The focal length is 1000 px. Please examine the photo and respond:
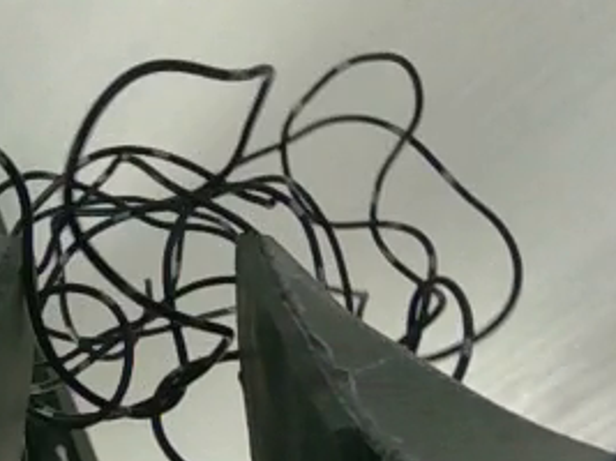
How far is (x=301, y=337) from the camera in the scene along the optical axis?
10.2cm

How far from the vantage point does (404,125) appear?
311 millimetres

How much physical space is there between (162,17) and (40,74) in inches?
2.66

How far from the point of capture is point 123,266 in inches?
14.20

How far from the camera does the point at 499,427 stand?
8.3 cm

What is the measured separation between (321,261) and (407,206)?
0.032 m

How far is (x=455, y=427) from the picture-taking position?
3.23 inches

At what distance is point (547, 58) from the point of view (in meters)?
0.291

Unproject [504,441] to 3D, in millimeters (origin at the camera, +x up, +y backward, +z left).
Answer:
(-15, -79, -14)

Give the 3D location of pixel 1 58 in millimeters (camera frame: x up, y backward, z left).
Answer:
(75, -421, 135)

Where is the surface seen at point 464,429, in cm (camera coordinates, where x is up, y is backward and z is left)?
(-1.5, -8.1, -1.2)

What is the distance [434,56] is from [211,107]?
0.277ft

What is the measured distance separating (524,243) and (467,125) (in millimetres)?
39

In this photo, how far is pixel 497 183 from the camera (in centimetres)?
29.2

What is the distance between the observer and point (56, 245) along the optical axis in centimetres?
36.5

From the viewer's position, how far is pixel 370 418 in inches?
3.27
